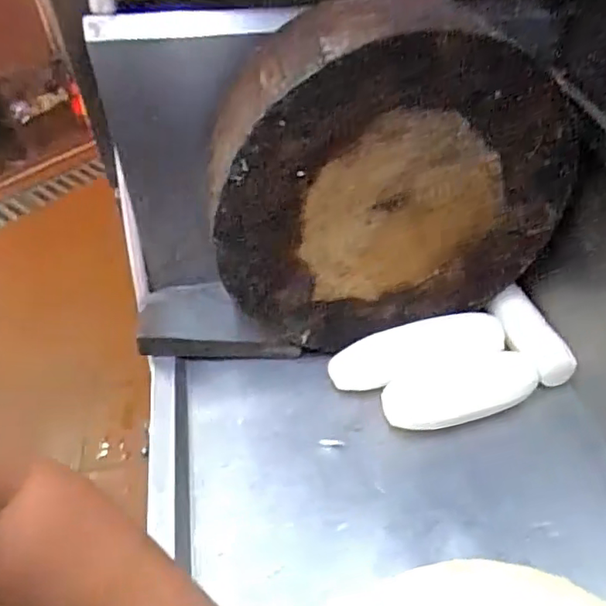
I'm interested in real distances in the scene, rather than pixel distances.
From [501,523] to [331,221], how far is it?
385 mm

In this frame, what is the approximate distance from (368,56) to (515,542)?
518 millimetres

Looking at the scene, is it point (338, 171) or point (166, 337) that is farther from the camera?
point (166, 337)

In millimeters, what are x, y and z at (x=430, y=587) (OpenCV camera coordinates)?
(125, 279, 547)

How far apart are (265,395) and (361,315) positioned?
0.16m

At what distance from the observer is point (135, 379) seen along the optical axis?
5.832 ft

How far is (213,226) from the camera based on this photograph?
623 mm

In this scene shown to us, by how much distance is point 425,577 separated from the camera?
55.3 centimetres

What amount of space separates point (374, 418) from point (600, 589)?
0.30 meters

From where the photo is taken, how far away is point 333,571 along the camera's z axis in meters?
0.59

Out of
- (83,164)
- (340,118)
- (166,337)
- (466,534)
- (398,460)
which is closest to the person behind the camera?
(340,118)

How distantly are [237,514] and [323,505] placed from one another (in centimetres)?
9.8

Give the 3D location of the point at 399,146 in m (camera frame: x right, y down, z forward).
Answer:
(0.101, -0.163, 0.600)

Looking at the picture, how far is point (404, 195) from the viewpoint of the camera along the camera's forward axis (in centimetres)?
64.7

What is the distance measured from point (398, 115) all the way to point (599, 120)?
232 mm

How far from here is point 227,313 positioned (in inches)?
31.12

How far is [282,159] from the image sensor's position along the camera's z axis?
56.8cm

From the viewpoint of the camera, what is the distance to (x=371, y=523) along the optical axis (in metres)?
0.63

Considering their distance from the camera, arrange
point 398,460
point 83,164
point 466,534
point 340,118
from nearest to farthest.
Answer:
point 340,118 < point 466,534 < point 398,460 < point 83,164

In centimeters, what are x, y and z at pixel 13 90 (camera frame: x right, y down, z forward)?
(-113.6, -83.5, 231.5)

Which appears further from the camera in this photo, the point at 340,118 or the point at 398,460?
the point at 398,460

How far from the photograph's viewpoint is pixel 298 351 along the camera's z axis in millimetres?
774

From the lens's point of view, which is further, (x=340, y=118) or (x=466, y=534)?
(x=466, y=534)
